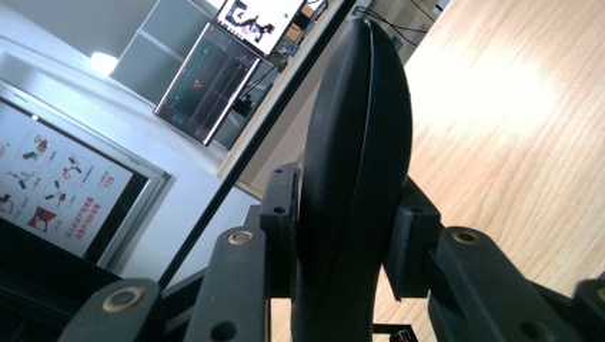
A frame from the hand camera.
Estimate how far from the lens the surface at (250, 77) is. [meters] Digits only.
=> 1.82
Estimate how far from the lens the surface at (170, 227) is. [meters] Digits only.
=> 1.46
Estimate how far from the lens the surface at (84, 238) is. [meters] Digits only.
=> 1.39
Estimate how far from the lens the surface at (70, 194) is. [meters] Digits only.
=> 1.35
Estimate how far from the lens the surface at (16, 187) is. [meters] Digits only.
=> 1.30
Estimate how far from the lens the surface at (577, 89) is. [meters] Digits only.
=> 0.22
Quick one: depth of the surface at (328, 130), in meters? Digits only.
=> 0.08
